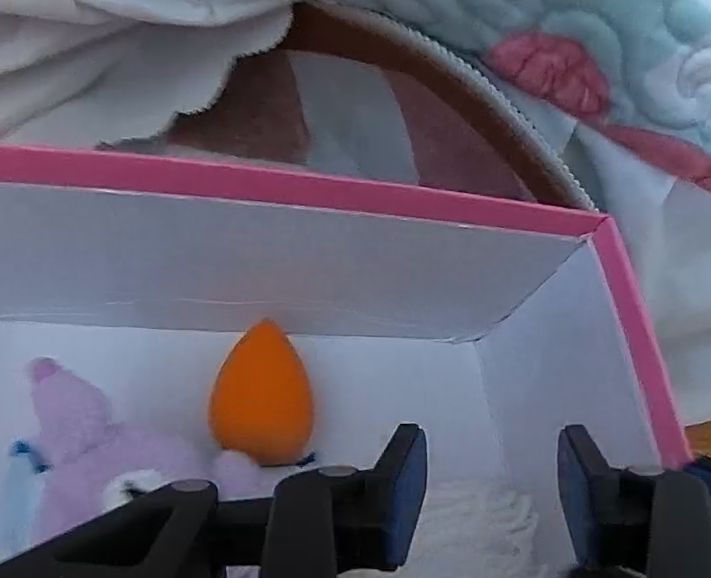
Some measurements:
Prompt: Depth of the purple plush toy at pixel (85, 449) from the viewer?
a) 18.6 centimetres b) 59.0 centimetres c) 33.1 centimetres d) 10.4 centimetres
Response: a

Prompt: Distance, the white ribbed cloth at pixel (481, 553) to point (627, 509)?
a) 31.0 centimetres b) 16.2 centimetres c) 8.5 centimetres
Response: b

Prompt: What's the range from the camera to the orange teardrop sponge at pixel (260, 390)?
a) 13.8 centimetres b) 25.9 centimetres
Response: b

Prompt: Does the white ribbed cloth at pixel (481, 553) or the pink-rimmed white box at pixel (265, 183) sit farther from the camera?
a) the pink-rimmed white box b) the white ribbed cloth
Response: b

